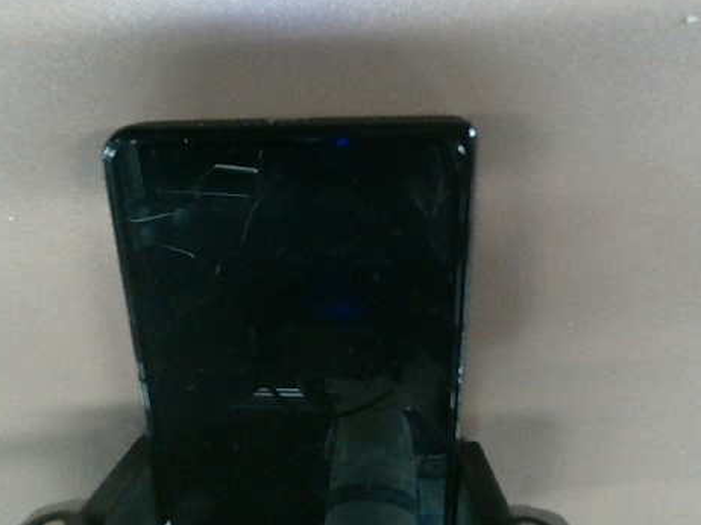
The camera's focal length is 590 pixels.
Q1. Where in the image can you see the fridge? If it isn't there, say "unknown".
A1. unknown

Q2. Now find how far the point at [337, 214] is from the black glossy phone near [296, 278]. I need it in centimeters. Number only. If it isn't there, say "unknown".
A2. 1.5

